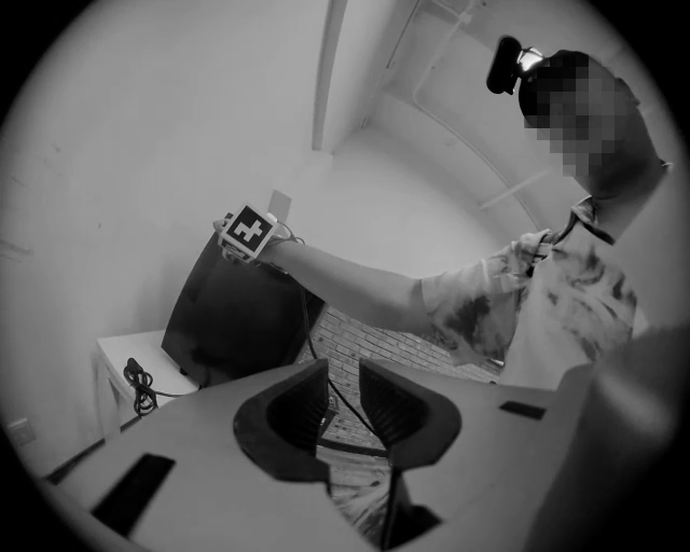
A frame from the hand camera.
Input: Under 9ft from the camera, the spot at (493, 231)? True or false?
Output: True.
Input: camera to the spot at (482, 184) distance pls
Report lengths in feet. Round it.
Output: 5ft.
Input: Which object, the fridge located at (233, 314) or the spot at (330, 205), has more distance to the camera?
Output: The spot at (330, 205).
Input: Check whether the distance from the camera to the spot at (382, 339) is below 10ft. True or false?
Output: True.
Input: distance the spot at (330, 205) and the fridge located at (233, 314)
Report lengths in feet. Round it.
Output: 4ft.
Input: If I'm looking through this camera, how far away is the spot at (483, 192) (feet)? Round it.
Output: 5ft.
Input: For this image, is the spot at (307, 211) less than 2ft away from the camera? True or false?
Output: False.
